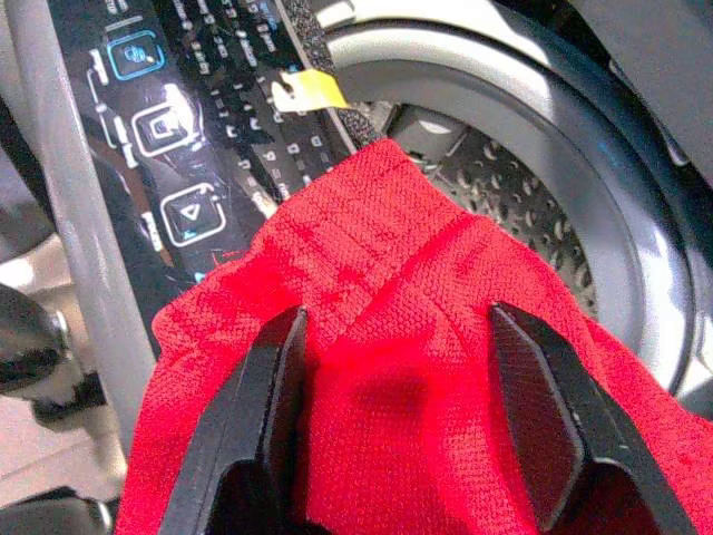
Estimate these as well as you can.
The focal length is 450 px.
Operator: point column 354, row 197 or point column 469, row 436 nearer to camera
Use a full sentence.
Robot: For point column 354, row 197 versus point column 469, row 436, closer to the camera is point column 469, row 436.
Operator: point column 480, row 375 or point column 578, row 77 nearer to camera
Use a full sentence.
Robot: For point column 480, row 375 versus point column 578, row 77, closer to the camera is point column 480, row 375.
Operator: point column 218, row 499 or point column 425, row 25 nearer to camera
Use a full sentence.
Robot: For point column 218, row 499 versus point column 425, row 25, closer to the camera is point column 218, row 499.
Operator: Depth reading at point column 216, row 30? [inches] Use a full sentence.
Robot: Point column 216, row 30 appears at a camera distance of 5.5 in.
